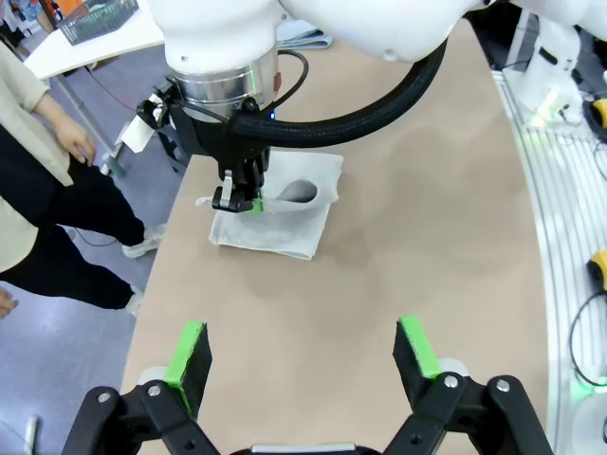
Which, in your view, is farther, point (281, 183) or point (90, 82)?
point (90, 82)

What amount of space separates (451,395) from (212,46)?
231 millimetres

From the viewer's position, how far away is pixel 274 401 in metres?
0.40

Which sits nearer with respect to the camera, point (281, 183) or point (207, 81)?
point (207, 81)

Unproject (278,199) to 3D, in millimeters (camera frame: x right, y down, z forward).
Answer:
(-36, -53, 513)

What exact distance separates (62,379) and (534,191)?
201.6cm

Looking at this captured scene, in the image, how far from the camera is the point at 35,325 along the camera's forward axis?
1464 mm

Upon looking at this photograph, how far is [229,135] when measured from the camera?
10.45 inches

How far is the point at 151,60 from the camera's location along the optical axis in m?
2.43

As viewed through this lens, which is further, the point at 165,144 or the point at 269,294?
the point at 165,144

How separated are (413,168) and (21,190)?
0.83 m

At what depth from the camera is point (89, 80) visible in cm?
249.1

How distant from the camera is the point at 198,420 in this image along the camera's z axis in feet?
1.29

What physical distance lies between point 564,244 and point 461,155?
319 millimetres

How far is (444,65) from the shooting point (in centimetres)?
65.0

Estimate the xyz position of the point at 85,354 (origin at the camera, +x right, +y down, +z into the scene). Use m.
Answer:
(-1.046, 0.581, 1.363)

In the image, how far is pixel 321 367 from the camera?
41.1cm

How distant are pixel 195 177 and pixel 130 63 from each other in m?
2.69

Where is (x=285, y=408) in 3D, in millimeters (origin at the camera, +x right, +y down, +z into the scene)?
(-22, 216, 392)

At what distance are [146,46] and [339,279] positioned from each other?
0.96 m

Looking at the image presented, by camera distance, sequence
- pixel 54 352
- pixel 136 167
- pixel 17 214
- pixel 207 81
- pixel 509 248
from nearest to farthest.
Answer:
pixel 207 81, pixel 509 248, pixel 17 214, pixel 54 352, pixel 136 167

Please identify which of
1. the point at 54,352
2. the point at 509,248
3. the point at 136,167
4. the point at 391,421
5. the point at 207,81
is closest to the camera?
the point at 207,81

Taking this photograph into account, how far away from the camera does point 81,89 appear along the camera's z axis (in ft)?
8.04
